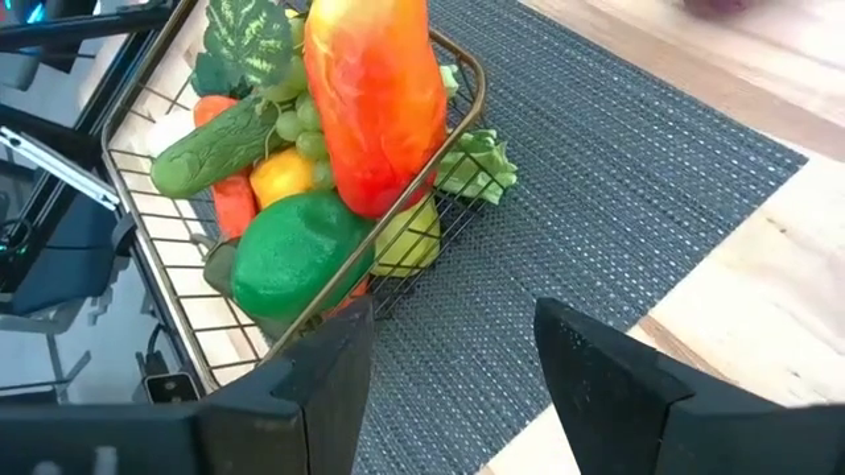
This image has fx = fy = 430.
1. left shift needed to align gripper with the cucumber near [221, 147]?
yes
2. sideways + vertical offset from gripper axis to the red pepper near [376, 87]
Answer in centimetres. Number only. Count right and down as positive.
-2.7, -5.3
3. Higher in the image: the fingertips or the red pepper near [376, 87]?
the red pepper near [376, 87]
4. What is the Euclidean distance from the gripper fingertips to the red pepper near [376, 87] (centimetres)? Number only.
10.8
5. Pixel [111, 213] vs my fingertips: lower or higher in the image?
higher
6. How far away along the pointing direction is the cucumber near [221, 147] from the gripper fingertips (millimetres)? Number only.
160
